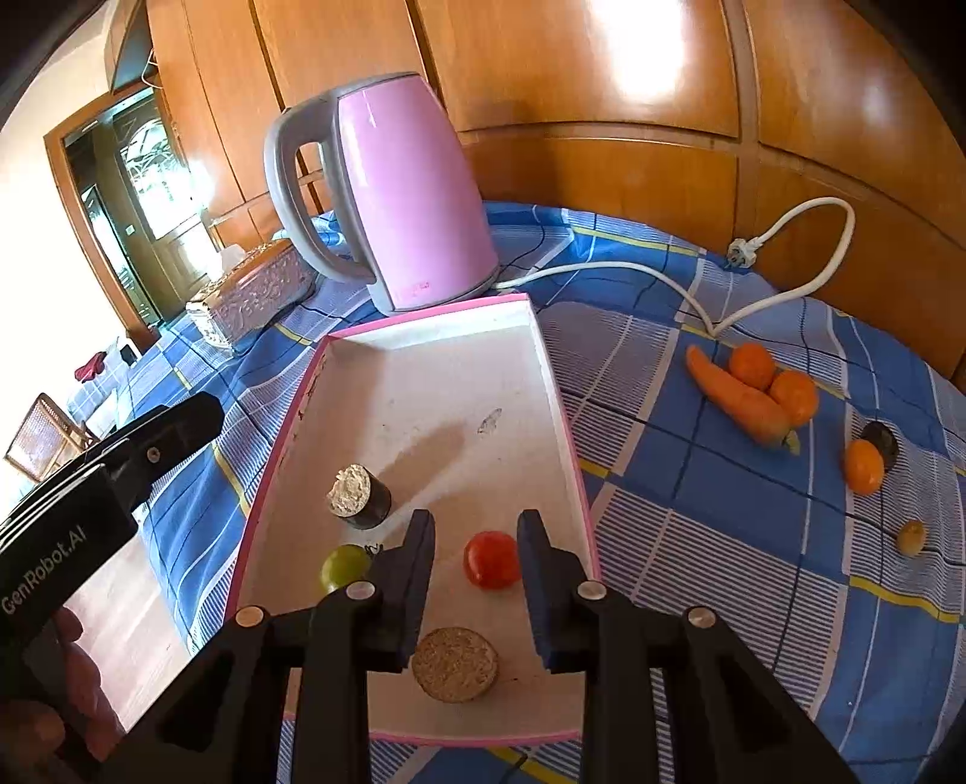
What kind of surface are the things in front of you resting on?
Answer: They are on a table covered with a blue checked cloth.
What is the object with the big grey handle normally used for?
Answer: It is an electric kettle, normally used for boiling water.
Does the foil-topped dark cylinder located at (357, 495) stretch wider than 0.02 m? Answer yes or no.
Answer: yes
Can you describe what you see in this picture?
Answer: Your black gripper is over a shallow white box with a pink rim holding a red round fruit, a green one, a dark cylinder and a flat brown disc, with a pink kettle behind it and a carrot and small orange fruits to the right on a blue checked cloth.
